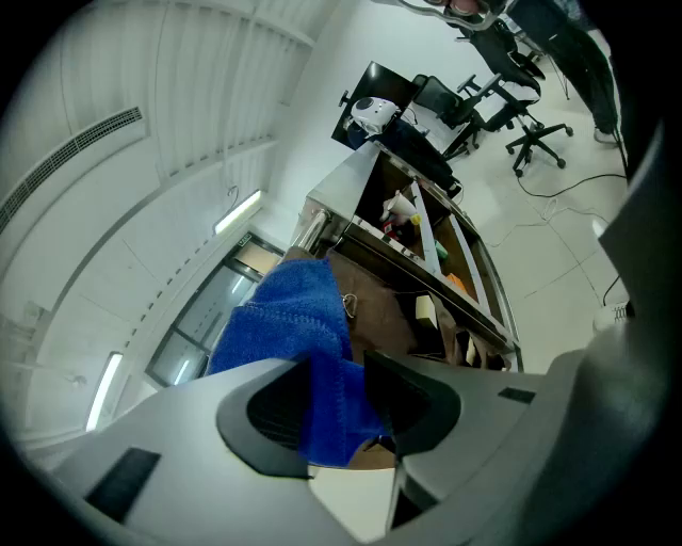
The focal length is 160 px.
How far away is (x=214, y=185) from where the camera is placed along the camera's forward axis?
202.2cm

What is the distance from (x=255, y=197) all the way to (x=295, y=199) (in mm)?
1026

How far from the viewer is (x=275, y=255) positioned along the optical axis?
3656 mm

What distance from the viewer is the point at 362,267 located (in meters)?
0.284

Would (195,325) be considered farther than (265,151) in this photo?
No

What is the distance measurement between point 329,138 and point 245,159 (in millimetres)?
1565

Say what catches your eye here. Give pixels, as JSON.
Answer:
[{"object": "cloth", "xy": [294, 319]}]

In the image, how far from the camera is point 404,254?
263mm

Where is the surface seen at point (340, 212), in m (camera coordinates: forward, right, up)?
(0.244, 0.001, 0.091)

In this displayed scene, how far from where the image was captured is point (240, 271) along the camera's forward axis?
3.143 meters

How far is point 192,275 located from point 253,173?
7.653 feet

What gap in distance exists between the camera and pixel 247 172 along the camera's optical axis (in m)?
2.625

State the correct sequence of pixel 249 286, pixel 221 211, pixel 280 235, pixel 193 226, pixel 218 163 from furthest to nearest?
pixel 280 235
pixel 249 286
pixel 221 211
pixel 193 226
pixel 218 163

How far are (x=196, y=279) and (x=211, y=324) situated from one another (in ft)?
2.934

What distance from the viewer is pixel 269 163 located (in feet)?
9.817

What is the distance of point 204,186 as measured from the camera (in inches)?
71.42

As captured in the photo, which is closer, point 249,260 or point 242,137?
point 242,137

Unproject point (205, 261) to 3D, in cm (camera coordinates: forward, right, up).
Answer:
(254.1, -255.9, 16.7)
